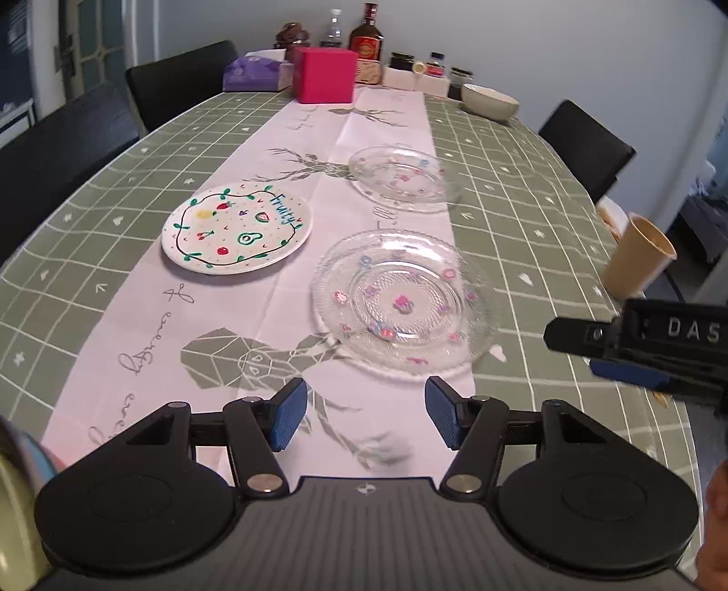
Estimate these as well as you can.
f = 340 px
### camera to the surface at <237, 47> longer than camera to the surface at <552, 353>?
Yes

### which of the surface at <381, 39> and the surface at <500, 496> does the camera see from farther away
The surface at <381, 39>

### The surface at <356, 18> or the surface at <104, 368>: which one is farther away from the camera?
The surface at <356, 18>

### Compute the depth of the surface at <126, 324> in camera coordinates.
Approximately 22.0 centimeters

